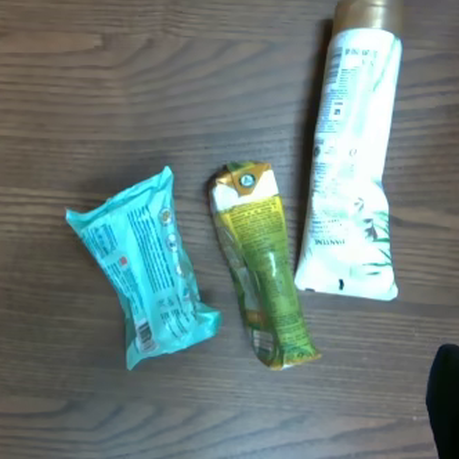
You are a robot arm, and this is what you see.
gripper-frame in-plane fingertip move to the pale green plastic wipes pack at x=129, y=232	1.5 inches to the left, 3.2 inches down
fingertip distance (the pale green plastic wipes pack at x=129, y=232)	8.9 inches
